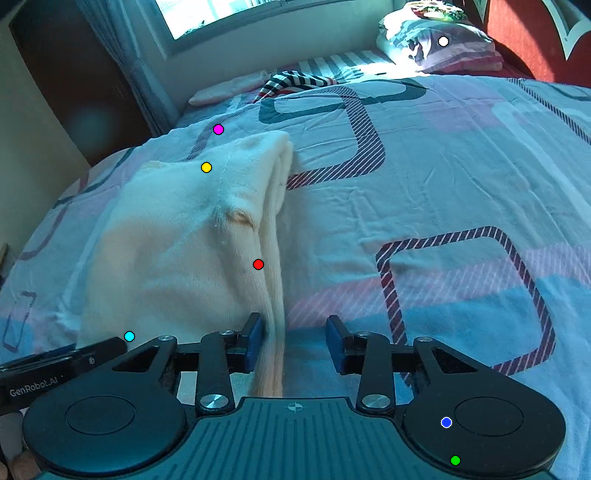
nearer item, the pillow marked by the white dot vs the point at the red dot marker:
the point at the red dot marker
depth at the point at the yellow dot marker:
23.9 cm
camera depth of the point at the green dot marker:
3.4 cm
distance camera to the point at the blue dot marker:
4.5 cm
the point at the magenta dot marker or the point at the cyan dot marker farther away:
the point at the magenta dot marker
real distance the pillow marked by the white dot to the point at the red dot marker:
137.0 cm
